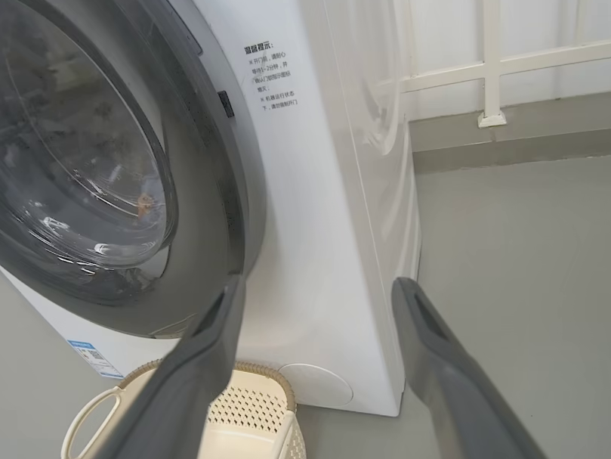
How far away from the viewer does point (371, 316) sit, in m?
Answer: 0.367
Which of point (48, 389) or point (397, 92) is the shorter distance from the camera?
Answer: point (397, 92)
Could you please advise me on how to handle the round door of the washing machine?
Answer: Please hold it by its edge and swing it gently, without forcing it.
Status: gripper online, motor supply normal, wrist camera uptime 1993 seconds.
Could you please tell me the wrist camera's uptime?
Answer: The wrist camera's uptime is 1993 seconds.
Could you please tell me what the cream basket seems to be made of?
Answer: It seems to be made of plastic.
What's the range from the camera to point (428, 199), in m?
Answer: 0.889
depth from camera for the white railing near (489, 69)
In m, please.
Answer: 0.860
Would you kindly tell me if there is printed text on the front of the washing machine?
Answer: Yes, there is printed text on the front of the machine.
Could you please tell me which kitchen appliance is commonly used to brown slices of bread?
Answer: A toaster.
